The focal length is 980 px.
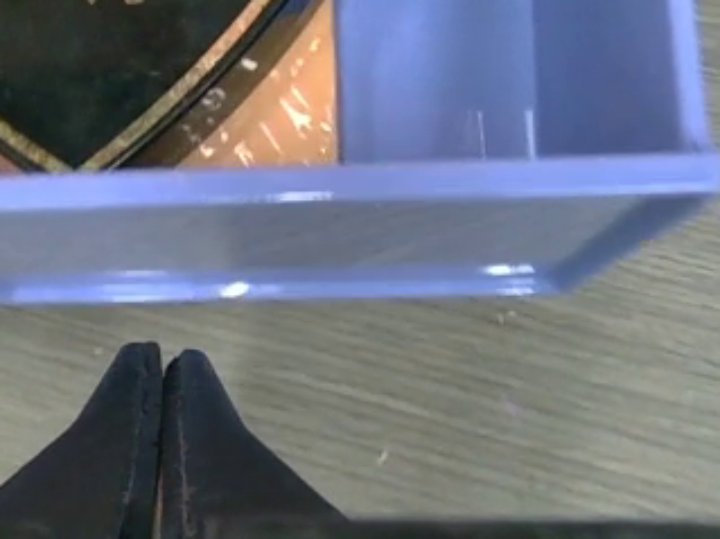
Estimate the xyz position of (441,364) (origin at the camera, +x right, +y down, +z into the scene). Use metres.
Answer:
(0.020, 0.024, 0.258)

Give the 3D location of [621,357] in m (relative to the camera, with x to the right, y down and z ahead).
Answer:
(0.064, 0.022, 0.260)

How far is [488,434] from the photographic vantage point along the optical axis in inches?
10.08

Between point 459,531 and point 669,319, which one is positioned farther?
point 669,319

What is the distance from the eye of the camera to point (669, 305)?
262 mm

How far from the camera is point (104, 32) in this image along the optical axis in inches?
5.50

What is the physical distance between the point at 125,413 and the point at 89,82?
55 mm

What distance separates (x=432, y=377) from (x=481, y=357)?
0.013 metres

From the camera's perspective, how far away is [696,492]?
25.5 cm

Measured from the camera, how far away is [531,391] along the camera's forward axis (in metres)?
0.258

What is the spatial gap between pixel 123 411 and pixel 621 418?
0.175 meters

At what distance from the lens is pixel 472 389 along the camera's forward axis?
25.8 centimetres

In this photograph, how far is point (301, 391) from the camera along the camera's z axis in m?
0.257

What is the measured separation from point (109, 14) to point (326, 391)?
0.455ft

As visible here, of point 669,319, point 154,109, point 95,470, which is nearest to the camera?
point 95,470

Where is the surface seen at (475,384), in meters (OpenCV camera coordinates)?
(0.028, 0.029, 0.258)

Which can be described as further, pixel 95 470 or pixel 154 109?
pixel 154 109

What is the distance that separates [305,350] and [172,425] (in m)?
0.152

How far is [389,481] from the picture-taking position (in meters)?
0.254

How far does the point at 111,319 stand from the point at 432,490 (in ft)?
0.310

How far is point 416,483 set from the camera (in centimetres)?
25.4

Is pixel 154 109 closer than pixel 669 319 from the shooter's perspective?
Yes

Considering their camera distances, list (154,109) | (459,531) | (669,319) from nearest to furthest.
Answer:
1. (459,531)
2. (154,109)
3. (669,319)
